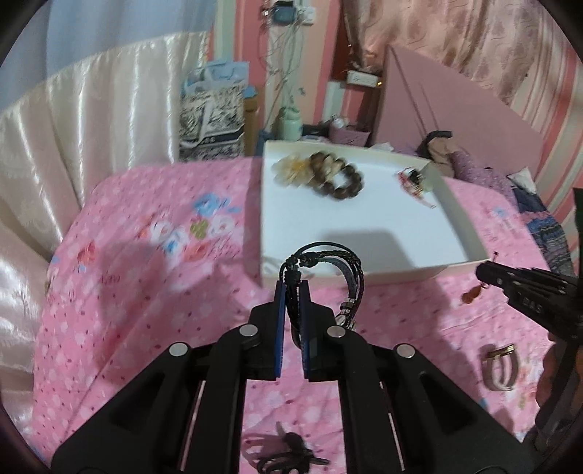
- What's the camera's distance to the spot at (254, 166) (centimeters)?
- That's 34.6 cm.
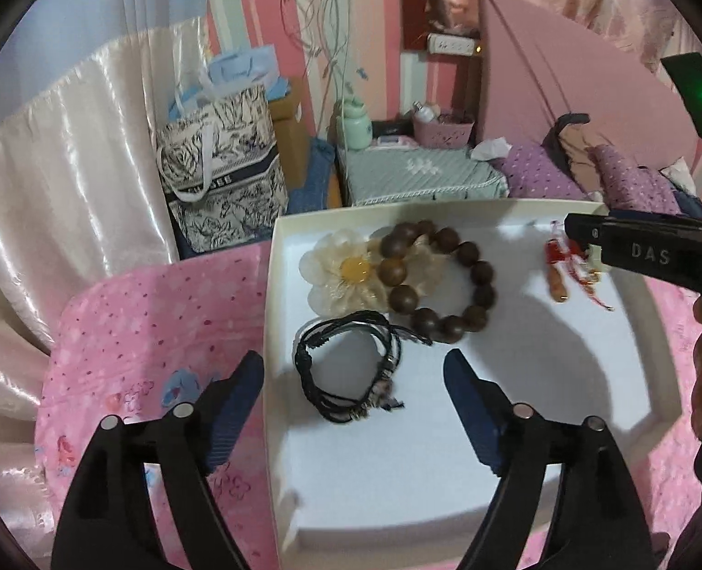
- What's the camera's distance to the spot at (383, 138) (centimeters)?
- That's 83.9 cm.
